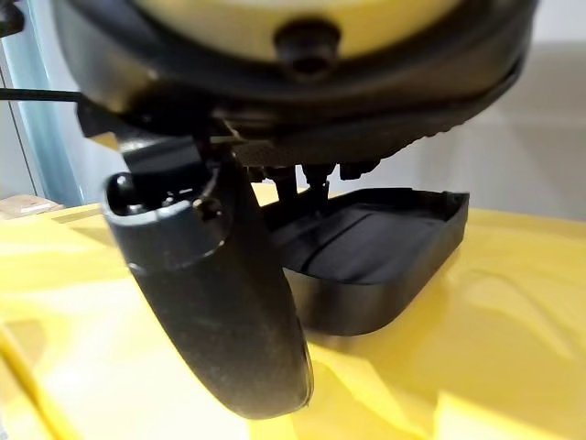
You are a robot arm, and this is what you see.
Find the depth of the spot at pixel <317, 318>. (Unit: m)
0.138 m
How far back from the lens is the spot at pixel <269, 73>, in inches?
2.0 in
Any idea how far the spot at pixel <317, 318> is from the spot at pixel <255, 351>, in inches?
3.2 in
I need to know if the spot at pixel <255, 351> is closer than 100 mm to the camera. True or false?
true
